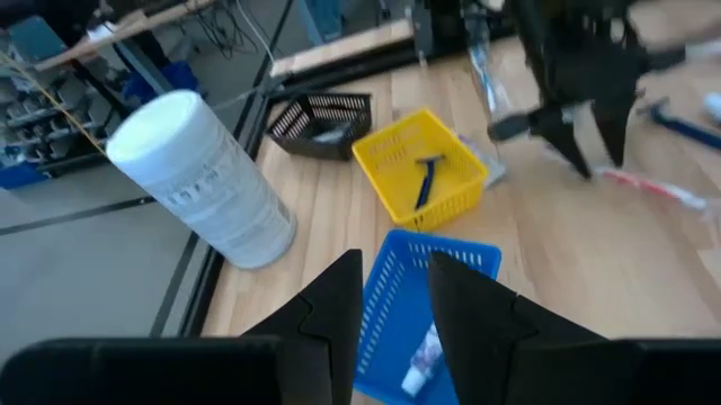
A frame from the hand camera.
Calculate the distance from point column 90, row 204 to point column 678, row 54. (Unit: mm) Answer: Approximately 2990 mm
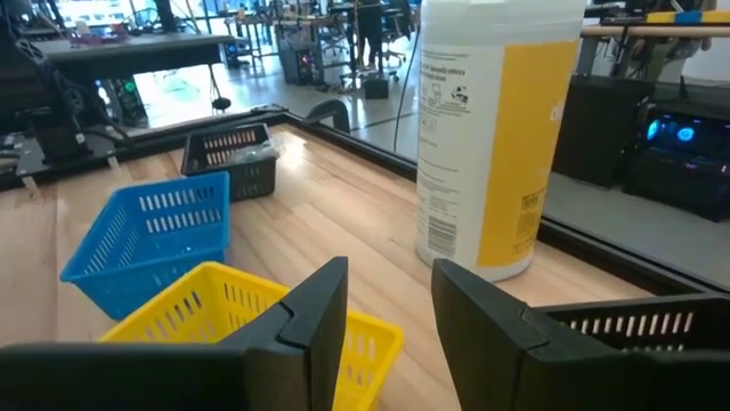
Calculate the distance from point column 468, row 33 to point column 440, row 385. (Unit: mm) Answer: Approximately 220 mm
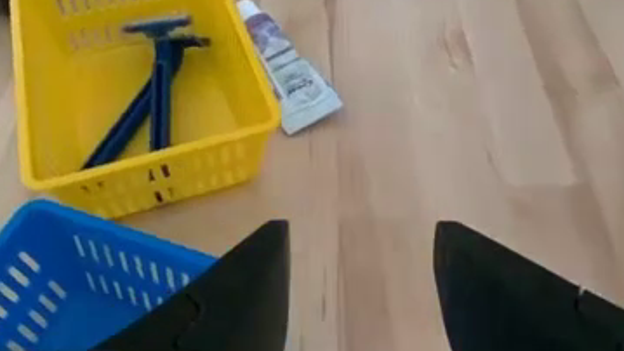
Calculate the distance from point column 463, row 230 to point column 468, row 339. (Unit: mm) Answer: Approximately 19 mm
